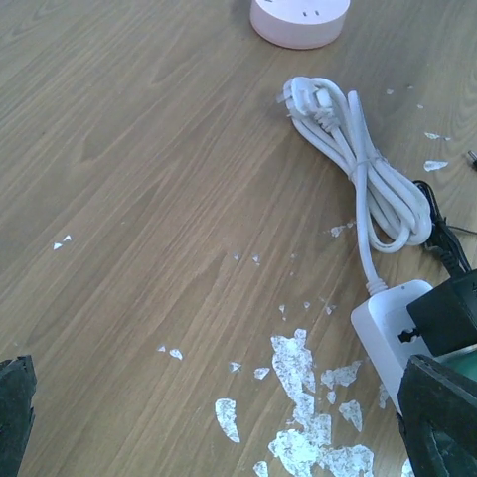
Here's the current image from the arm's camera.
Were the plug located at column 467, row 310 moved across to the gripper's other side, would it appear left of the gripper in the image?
Yes.
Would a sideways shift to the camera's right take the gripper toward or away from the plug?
Toward.
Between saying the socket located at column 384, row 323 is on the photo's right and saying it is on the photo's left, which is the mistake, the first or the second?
The second.
